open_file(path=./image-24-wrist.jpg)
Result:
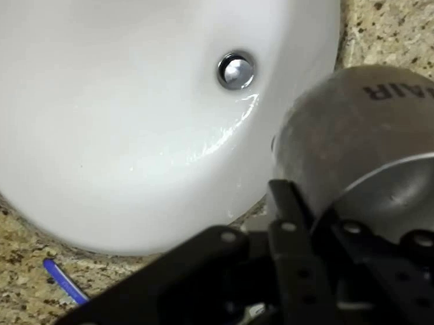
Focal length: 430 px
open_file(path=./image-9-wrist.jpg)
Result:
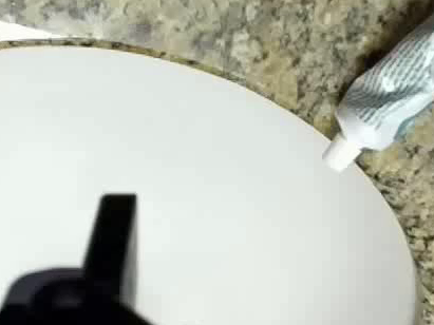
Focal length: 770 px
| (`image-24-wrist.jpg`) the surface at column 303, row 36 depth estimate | 519 mm |
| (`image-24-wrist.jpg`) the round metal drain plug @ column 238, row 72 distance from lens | 556 mm |
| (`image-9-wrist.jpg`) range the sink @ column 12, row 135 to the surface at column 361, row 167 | 208 mm |
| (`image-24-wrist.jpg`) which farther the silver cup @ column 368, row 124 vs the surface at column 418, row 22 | The surface at column 418, row 22 |
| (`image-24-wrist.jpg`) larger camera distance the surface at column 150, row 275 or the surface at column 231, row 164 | The surface at column 231, row 164 |
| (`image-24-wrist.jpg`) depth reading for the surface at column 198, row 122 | 573 mm |
